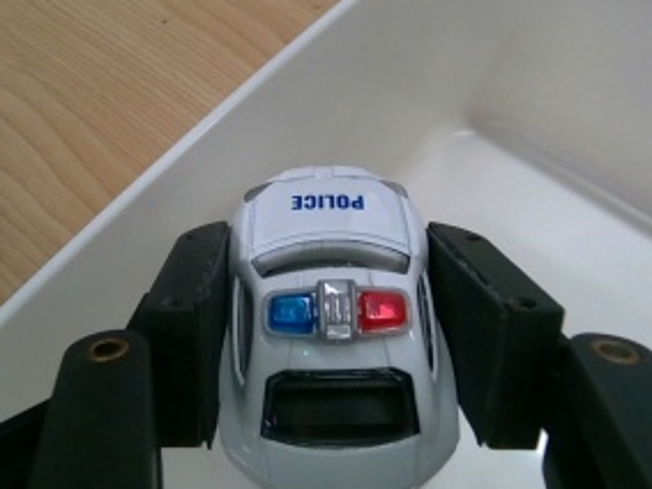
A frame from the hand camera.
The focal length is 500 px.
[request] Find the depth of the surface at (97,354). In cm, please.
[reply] 7 centimeters.
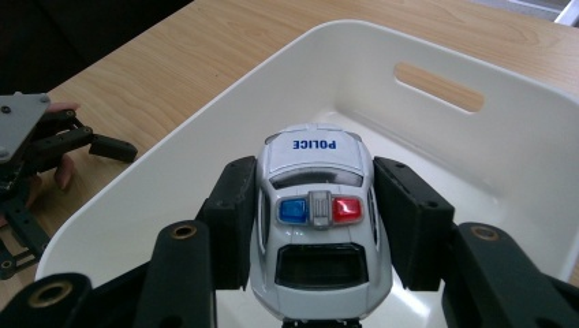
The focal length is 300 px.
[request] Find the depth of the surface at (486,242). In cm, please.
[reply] 6 centimeters.
